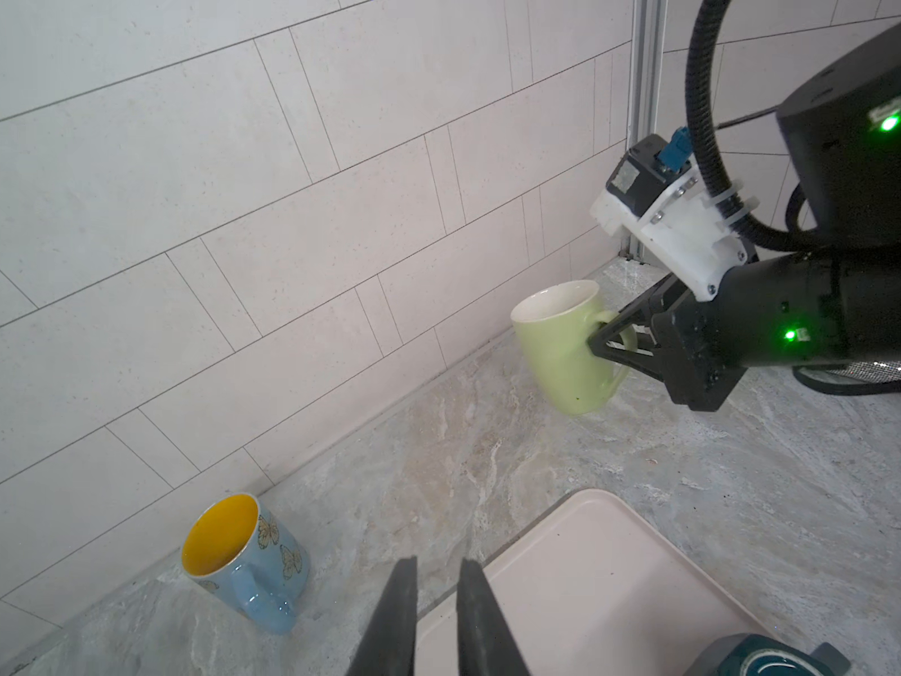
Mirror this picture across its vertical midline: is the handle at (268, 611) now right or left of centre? right
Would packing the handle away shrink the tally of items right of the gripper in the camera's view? no
